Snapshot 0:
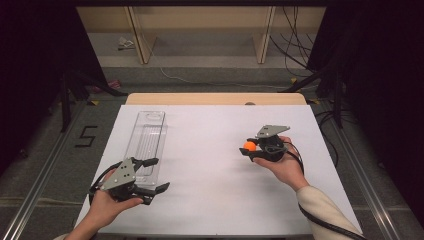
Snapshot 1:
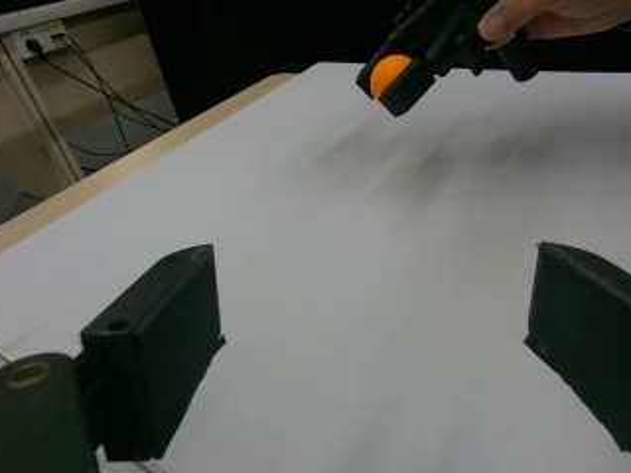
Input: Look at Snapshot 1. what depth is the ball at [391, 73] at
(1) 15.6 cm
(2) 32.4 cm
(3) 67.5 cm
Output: (2)
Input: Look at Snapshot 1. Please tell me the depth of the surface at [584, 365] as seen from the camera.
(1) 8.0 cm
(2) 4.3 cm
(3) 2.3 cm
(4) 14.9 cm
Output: (1)
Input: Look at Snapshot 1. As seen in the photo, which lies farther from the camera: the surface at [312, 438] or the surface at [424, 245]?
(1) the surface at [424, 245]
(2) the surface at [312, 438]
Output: (1)
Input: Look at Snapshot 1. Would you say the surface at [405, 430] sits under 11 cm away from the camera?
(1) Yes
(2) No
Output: (2)
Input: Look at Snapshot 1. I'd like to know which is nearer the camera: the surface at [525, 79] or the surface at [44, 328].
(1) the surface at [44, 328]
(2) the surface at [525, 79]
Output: (1)
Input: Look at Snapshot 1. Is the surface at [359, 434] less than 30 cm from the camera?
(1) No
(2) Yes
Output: (2)
